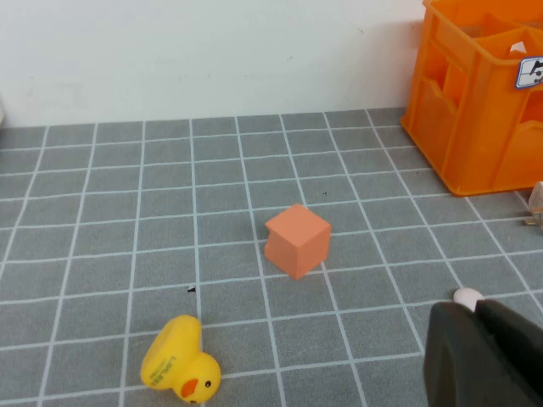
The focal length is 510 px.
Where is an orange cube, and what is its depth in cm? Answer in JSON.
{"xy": [299, 241], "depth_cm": 37.5}
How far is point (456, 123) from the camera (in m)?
0.45
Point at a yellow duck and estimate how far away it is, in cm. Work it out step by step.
Location: (174, 364)
Opposite edges: (151, 344), (219, 371)
Size in the image = sqrt((219 - 151)^2 + (371 - 344)^2) = 73 px
Physical size: about 4.6 cm
Distance = focal length * physical size / size in the image = 510 * 4.6 / 73 = 32.1 cm
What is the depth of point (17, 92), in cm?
53.9
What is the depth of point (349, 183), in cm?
48.9
